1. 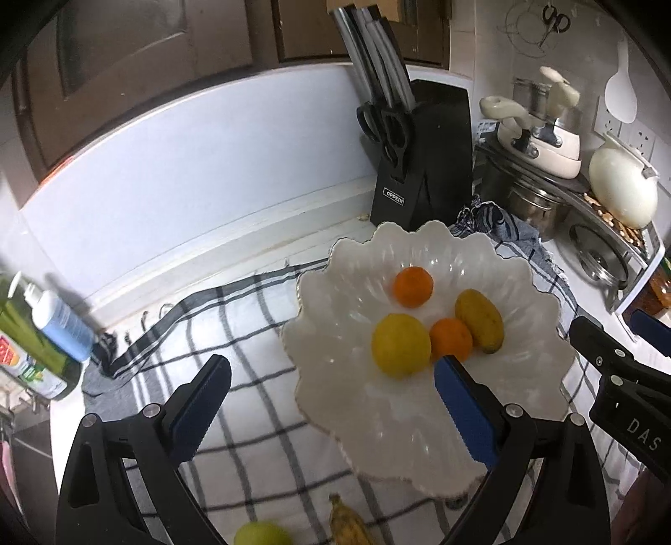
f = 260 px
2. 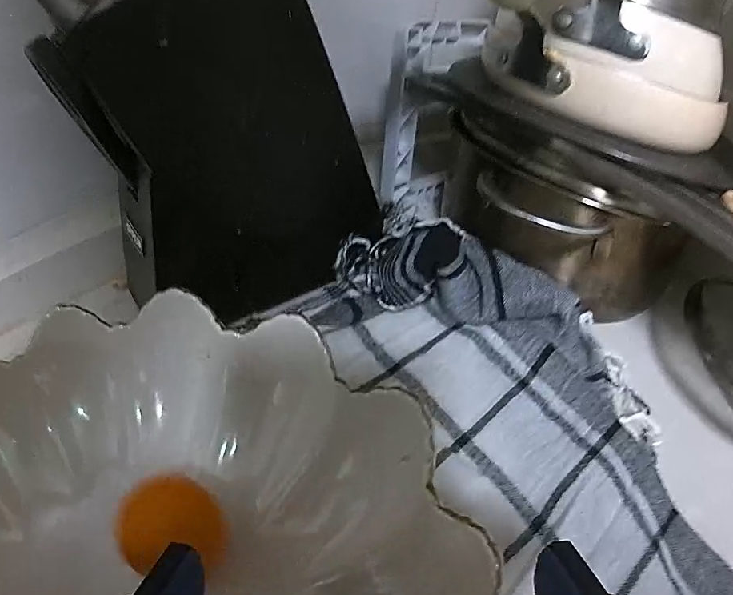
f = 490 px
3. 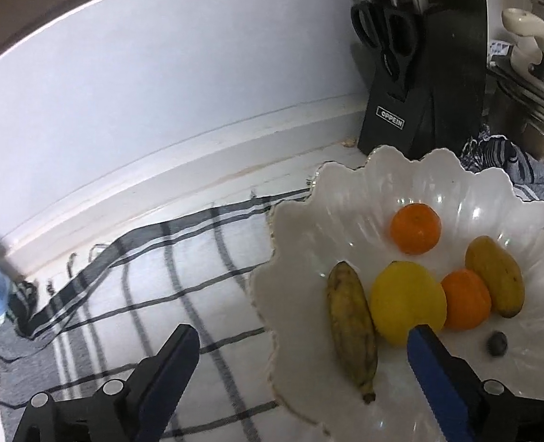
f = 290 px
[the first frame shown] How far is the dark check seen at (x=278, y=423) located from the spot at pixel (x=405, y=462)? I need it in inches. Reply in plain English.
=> Around 4.9 inches, point to point.
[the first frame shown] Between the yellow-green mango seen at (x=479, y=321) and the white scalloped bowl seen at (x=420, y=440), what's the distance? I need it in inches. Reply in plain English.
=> Around 5.2 inches.
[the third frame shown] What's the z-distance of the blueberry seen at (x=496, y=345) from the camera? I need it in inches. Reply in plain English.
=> 6.4 inches or so.
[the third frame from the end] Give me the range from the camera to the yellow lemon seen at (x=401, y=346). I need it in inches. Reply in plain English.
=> 8.3 inches from the camera.
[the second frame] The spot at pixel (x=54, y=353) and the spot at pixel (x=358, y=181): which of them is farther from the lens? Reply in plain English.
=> Farther: the spot at pixel (x=358, y=181)
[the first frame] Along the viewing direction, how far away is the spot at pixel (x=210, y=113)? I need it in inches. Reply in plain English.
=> Approximately 8.8 inches.
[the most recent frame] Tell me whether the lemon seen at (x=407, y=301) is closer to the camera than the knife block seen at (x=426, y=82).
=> Yes.
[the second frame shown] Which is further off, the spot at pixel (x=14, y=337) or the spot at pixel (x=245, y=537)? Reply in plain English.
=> Farther: the spot at pixel (x=14, y=337)
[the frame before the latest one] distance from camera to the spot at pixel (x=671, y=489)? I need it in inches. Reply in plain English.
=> Somewhere near 9.0 inches.
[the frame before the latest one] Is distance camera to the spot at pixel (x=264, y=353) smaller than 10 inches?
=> Yes.
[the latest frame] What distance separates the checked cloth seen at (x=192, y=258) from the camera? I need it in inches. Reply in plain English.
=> Roughly 10.9 inches.
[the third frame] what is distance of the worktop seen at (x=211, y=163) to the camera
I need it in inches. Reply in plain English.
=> 13.1 inches.
